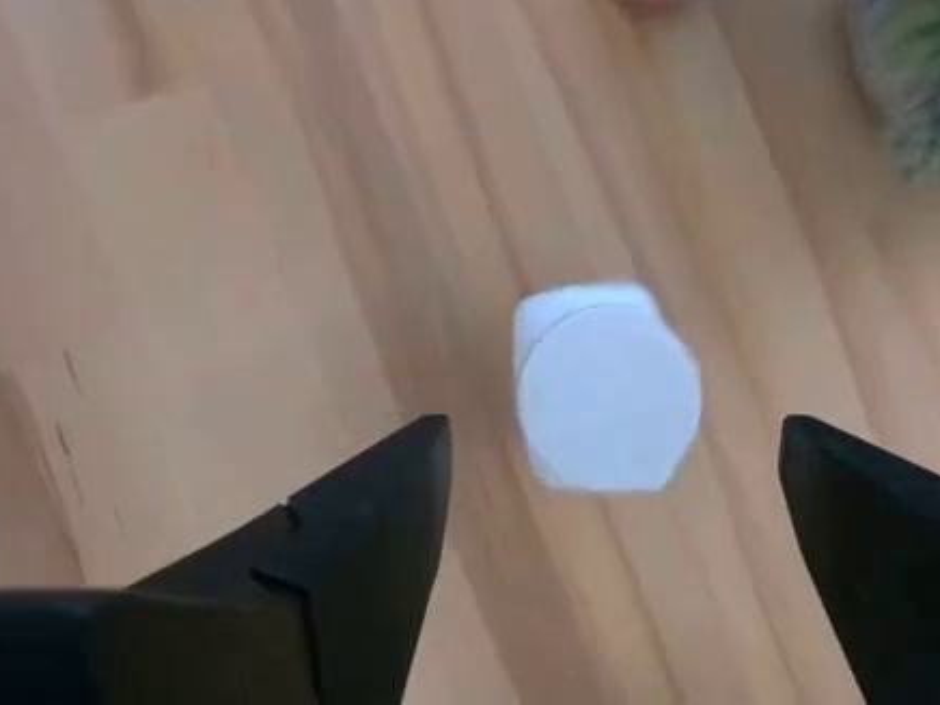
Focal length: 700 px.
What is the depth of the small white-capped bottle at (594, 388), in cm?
14.8
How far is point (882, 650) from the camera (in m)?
0.079
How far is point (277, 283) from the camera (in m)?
0.222
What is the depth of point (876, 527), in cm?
8.0
